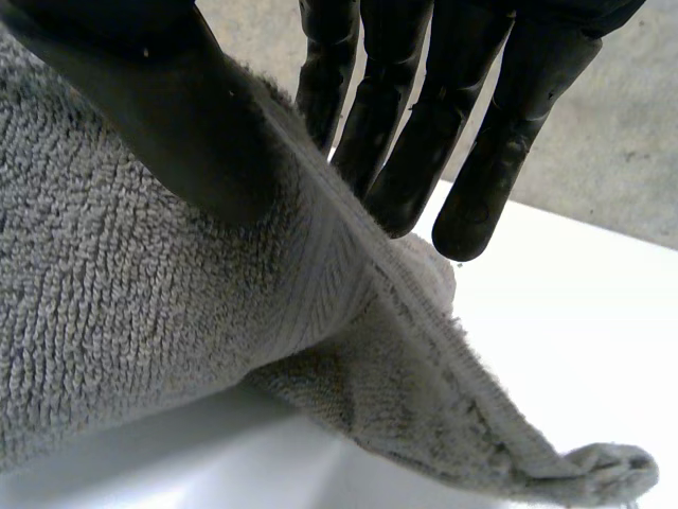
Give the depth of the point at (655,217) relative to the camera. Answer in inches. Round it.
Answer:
23
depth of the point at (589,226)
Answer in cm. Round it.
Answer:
59
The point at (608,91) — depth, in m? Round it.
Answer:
0.56
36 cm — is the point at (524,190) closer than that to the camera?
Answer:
No.
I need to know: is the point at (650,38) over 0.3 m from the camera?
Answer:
Yes.
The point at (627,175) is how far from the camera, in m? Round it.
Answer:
0.58
